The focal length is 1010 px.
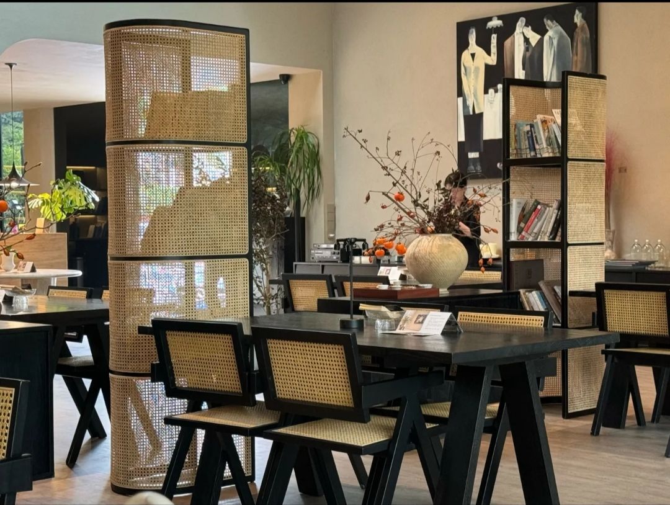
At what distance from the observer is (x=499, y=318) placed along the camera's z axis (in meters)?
4.31

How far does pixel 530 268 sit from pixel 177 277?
2.87m

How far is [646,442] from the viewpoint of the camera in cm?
550

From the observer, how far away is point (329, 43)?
11742mm

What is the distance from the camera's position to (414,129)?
1088cm

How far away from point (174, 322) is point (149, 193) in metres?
0.99

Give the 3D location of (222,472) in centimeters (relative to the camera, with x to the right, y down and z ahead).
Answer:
(-45, 89, 408)

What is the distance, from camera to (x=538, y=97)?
6.95m

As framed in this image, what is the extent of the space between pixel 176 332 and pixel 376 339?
2.59 feet

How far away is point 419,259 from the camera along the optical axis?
5.85 meters

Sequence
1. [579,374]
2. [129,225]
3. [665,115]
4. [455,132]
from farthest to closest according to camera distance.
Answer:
[455,132]
[665,115]
[579,374]
[129,225]

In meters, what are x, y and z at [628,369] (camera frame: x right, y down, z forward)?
(1.73, 0.69, 5.97)

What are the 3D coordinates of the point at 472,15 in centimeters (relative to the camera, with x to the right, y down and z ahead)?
(140, -241, 1032)

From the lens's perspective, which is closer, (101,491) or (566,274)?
(101,491)

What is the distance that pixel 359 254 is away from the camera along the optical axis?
9.98 m

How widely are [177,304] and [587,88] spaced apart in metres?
3.20

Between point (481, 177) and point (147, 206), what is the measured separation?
6151mm

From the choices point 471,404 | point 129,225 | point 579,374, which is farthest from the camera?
point 579,374

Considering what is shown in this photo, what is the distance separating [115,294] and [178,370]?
2.89ft

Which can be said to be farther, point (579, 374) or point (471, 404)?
point (579, 374)

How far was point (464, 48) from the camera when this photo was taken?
10.3m

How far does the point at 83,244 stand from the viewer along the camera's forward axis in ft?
53.1
